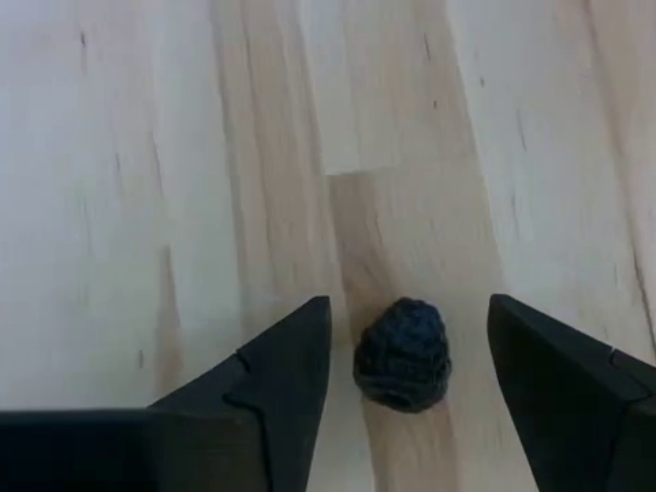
(1) How big is the sideways gap from the hand to the small dark bumpy berry near (x=402, y=366), and which way?
Solution: The left/right gap between the gripper fingers and the small dark bumpy berry near (x=402, y=366) measures 0.2 inches left.
(2) Where along the depth axis is the small dark bumpy berry near (x=402, y=366), counting from the camera?
Solution: Measured from the camera, the small dark bumpy berry near (x=402, y=366) is 4.0 inches away.
